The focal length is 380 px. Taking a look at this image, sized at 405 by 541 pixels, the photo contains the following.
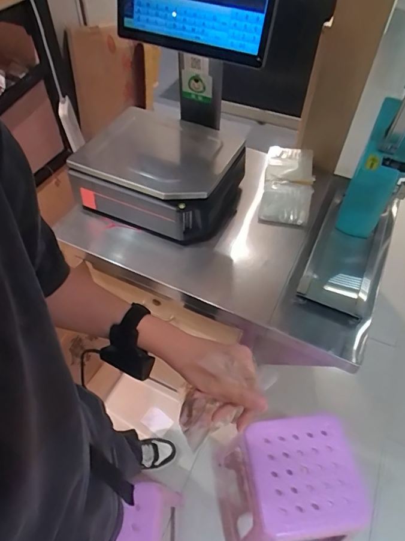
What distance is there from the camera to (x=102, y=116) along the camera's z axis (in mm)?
1460

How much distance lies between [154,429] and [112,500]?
0.938m

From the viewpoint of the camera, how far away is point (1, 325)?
289 millimetres

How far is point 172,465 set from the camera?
4.457 feet

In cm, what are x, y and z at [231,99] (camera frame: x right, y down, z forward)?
(18.7, -109.5, 242.2)

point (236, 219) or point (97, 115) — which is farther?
point (97, 115)

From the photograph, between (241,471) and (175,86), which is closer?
(241,471)

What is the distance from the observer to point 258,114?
7.812 feet

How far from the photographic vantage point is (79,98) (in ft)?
4.640

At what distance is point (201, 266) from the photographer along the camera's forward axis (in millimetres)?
958

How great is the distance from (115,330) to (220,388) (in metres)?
0.150

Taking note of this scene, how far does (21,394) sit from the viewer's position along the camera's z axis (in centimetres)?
31.1

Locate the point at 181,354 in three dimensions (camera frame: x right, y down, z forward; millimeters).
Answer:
(-26, 103, 461)

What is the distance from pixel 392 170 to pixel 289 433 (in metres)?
0.687

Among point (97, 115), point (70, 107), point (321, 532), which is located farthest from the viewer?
point (97, 115)

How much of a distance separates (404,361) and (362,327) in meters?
0.993

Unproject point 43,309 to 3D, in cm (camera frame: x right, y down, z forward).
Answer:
(-14.4, 3.6, 34.1)

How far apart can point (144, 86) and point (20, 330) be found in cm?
150.1

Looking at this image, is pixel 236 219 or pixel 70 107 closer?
pixel 236 219

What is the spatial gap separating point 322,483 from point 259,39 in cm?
104.1

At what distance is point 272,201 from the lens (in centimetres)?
104.8

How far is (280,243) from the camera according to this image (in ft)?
3.384

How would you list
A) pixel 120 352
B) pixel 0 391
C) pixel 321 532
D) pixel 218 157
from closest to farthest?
1. pixel 0 391
2. pixel 120 352
3. pixel 321 532
4. pixel 218 157
